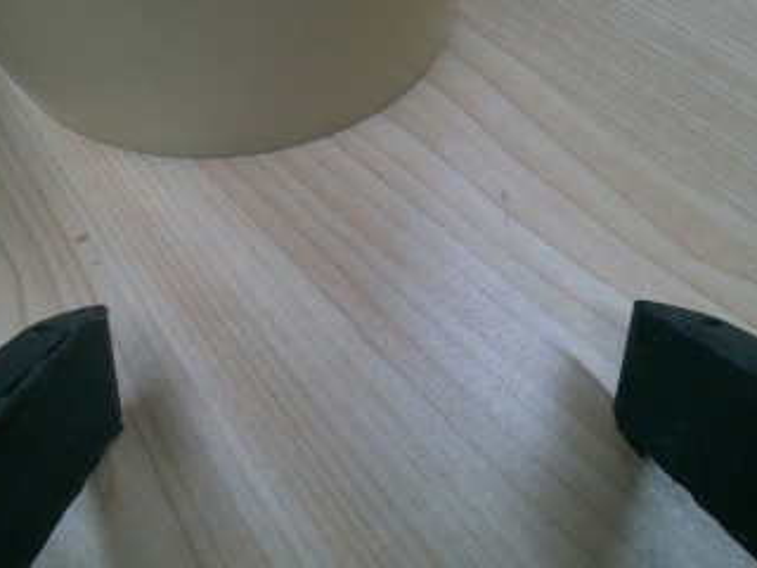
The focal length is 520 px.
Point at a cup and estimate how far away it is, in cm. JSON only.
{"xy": [176, 76], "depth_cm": 10.0}
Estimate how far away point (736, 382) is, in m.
0.063
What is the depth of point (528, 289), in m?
0.107
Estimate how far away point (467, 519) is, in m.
0.087
